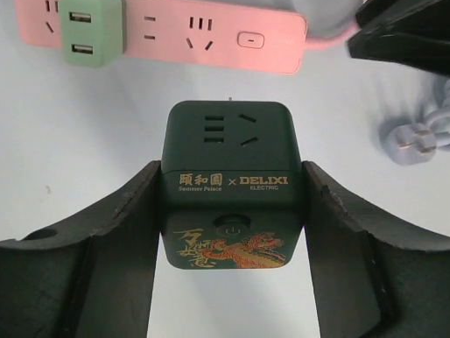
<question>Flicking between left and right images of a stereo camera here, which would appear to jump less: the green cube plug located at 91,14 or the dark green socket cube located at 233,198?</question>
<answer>The green cube plug.</answer>
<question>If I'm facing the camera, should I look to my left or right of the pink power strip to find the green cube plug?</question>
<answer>Right.</answer>
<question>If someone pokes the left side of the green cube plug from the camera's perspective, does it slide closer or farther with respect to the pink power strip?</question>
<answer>Closer.</answer>
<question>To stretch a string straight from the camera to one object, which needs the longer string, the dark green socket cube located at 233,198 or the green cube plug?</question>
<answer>The green cube plug.</answer>
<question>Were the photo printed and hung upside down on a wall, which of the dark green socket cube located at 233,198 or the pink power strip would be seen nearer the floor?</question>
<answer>The pink power strip.</answer>
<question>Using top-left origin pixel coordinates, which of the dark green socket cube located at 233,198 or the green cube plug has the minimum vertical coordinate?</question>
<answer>The green cube plug.</answer>
